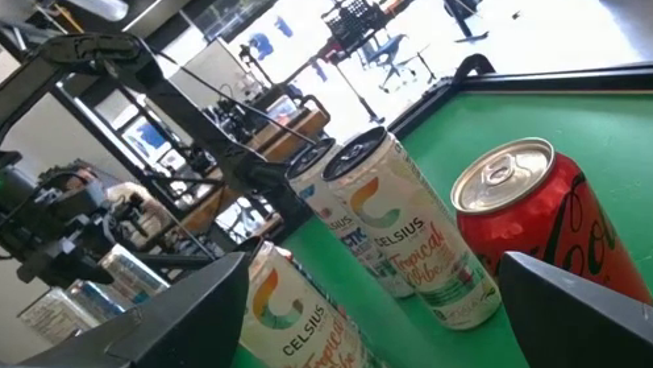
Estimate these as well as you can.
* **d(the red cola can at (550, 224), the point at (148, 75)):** 63cm.
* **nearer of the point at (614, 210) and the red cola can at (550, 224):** The red cola can at (550, 224).
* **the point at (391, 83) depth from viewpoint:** 377cm.
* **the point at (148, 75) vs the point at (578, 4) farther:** The point at (578, 4).
